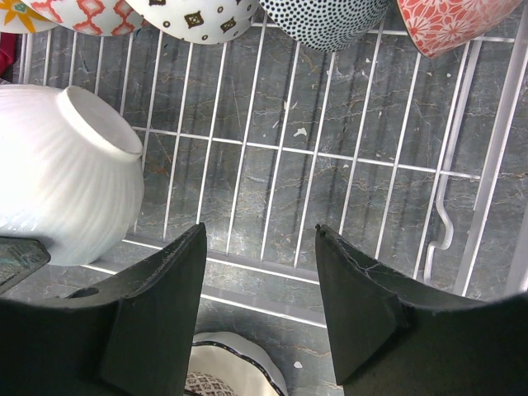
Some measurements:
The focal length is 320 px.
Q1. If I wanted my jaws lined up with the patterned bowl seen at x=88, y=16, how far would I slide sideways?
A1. left 11.0 centimeters

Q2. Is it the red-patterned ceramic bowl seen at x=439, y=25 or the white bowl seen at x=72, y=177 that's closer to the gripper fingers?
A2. the white bowl

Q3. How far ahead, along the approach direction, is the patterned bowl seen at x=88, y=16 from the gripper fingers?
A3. roughly 13.9 centimeters

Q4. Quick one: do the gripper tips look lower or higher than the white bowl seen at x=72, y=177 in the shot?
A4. lower

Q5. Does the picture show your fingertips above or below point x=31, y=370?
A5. above

